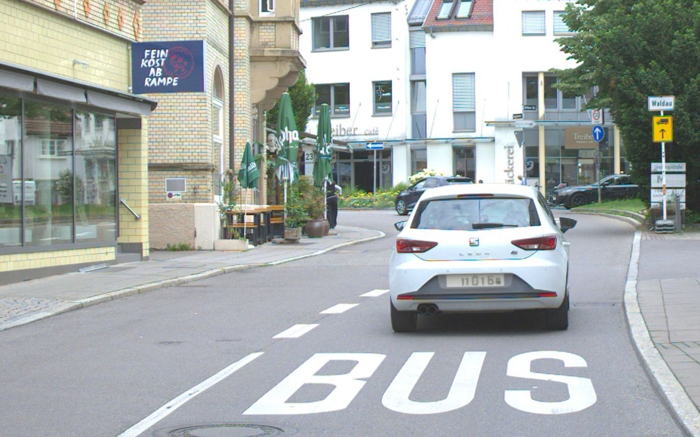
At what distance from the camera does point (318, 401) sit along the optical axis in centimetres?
1220

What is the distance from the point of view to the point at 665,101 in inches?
1590

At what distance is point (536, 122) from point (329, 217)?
98.2ft

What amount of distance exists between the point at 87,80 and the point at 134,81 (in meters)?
2.91

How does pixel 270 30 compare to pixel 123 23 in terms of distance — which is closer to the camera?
pixel 123 23

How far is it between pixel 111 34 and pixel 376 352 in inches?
568

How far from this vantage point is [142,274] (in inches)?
1059

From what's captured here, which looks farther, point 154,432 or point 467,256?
point 467,256

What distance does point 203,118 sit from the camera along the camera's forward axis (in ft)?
125

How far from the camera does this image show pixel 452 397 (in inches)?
482

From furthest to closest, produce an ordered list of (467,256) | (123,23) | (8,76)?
(123,23)
(8,76)
(467,256)

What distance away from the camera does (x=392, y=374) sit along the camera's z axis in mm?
13769

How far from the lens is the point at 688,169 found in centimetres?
4134

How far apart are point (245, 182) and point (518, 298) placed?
22225 mm

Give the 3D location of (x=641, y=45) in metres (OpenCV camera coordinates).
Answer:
(6.96, -4.11, 41.91)

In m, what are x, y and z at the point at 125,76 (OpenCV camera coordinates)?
(-3.78, -2.38, 29.66)

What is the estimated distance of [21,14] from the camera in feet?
79.9

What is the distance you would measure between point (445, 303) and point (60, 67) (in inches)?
460

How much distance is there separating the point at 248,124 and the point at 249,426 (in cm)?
3167

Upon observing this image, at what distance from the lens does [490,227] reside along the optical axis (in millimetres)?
16132

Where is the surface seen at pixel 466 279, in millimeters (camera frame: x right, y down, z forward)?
(1071, 561, 16083)

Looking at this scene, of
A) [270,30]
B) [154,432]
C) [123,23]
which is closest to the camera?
[154,432]

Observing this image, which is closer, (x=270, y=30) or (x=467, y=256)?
(x=467, y=256)
